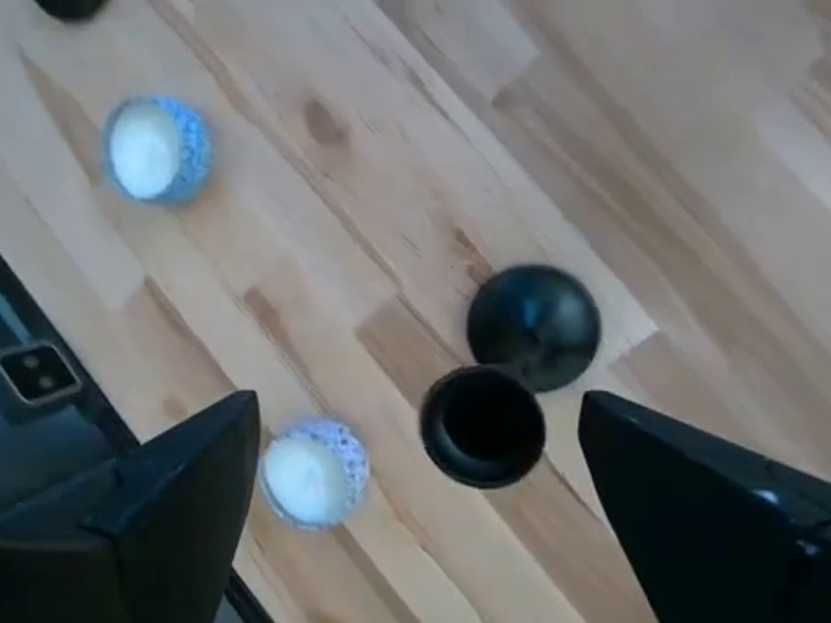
1. Determine whether the blue-patterned tealight at (154,133) is wider than 0.12m.
no
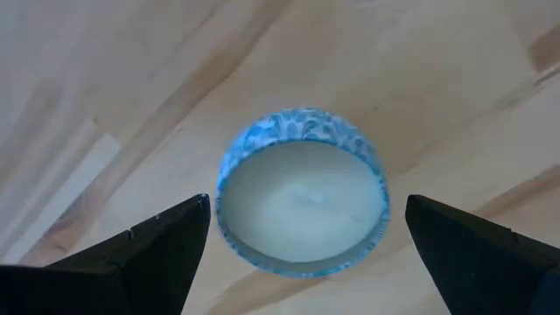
2. Determine whether the blue-patterned candle tin is wider than 0.11m.
no
